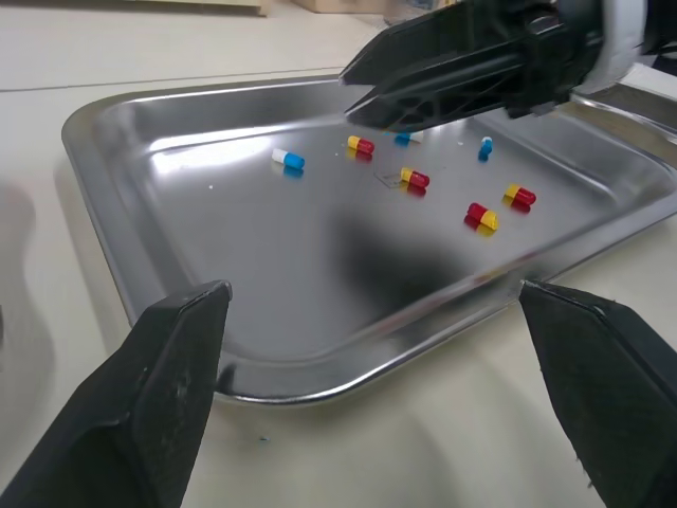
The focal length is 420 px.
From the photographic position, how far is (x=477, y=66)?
0.506ft

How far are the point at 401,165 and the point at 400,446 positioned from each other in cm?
17.3

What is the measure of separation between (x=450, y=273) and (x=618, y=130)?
24.3cm

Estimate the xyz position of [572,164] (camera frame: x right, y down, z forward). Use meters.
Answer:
(0.158, -0.062, 0.284)

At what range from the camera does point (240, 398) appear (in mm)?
96

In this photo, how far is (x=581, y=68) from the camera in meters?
0.160

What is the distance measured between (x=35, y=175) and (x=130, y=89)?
110mm

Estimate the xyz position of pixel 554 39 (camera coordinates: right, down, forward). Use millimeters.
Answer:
(76, -77, 148)

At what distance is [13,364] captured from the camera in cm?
11.5

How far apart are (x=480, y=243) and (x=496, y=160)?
0.103 meters

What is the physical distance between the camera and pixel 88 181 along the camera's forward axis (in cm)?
15.2

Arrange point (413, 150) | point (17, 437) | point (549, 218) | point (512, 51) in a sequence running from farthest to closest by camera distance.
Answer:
point (413, 150)
point (549, 218)
point (512, 51)
point (17, 437)

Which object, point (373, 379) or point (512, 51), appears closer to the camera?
point (373, 379)

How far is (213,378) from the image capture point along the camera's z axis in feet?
0.287

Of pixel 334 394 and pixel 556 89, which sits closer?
pixel 334 394

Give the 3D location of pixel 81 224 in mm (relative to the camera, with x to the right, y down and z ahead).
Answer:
(-104, -11, 162)

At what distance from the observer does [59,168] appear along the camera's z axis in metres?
0.187

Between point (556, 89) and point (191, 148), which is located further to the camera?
point (191, 148)

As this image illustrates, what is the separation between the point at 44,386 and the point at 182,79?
9.45 inches

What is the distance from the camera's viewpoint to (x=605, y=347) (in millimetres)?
71

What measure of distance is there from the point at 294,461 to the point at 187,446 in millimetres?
44

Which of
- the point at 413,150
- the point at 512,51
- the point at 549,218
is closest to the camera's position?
the point at 512,51

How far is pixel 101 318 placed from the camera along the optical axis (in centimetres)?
13.2
